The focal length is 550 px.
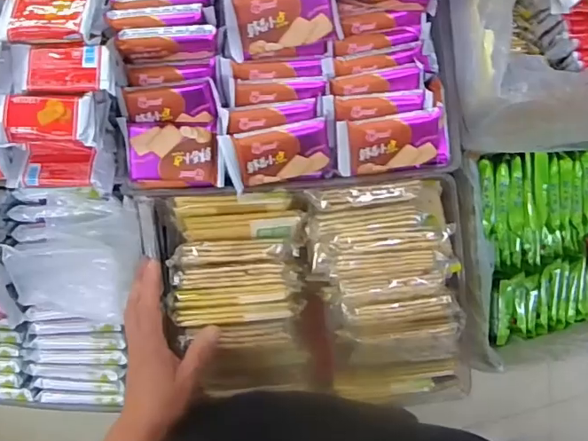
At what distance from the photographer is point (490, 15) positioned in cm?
41.9

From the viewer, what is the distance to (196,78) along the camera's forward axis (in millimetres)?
430

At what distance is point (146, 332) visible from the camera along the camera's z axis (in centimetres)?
46.2

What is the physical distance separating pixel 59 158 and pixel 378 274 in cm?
30.5

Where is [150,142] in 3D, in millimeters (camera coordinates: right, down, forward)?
(-117, -60, 431)

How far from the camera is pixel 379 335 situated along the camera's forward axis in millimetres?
509

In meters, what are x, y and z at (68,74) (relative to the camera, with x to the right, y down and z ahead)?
(-0.173, -0.104, 0.377)

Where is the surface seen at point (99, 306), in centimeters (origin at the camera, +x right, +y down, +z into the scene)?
(-19.2, 9.0, 51.2)

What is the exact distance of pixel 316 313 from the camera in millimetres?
563

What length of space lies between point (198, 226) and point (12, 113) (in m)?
0.195

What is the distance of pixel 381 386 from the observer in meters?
0.551

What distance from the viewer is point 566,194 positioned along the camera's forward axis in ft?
1.855

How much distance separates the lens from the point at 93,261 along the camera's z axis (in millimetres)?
484

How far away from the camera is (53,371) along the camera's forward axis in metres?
0.544

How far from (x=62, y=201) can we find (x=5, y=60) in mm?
163

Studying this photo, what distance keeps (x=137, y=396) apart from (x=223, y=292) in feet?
0.413
